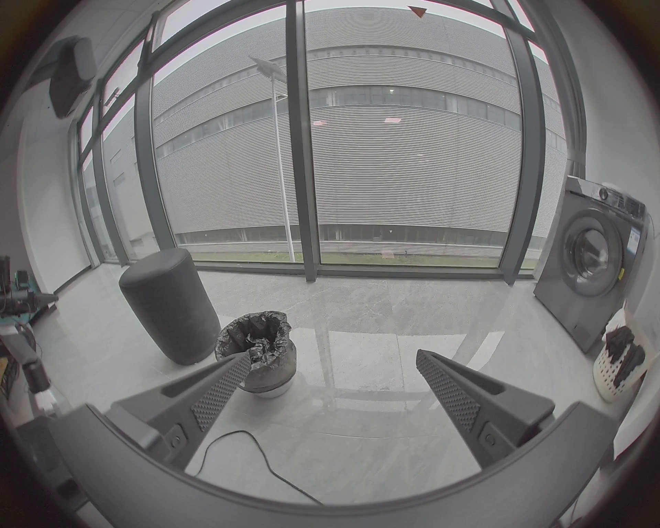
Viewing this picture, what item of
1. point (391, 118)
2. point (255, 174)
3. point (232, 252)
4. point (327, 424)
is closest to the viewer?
point (327, 424)

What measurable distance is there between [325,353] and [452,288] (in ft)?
2.973

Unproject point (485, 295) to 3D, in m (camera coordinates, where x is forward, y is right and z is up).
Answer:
(0.913, 1.015, -0.198)

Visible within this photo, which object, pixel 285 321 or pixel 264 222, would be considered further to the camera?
pixel 264 222

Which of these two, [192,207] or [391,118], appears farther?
[192,207]

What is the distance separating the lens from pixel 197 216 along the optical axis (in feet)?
4.068

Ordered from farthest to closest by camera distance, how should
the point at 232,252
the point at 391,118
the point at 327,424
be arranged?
the point at 232,252
the point at 391,118
the point at 327,424

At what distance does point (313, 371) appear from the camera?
2.061ft

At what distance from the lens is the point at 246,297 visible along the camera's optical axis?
1.069 meters

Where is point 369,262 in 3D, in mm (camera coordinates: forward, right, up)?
(1220, 280, 15)

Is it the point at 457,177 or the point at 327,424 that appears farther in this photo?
the point at 457,177

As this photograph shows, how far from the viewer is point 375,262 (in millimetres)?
1209

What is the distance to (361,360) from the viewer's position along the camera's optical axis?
661 millimetres

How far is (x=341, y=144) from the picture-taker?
87.1 centimetres

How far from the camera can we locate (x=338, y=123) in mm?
814

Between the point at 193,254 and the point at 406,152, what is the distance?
1.905 metres

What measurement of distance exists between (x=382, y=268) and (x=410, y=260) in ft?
0.673

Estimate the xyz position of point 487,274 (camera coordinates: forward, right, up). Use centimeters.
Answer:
(100.7, 113.5, -7.3)

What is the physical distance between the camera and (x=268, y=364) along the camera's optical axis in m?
0.415

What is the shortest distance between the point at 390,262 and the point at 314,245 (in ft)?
1.750

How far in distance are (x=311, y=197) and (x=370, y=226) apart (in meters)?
0.402

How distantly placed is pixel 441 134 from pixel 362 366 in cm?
122.0

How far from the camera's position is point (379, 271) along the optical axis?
3.830ft
